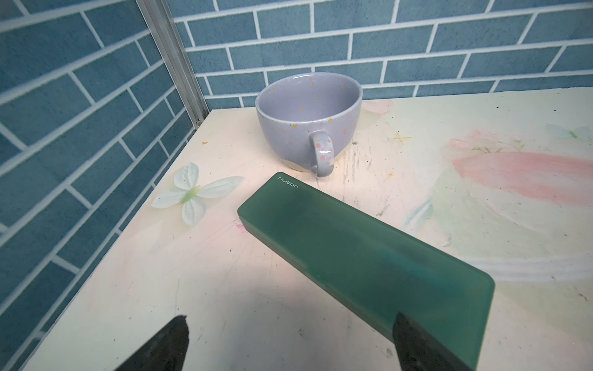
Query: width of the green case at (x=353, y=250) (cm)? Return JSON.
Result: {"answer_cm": 7}
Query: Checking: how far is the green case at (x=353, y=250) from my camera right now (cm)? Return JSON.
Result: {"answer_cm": 18}
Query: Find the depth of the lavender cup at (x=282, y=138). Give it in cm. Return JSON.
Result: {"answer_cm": 22}
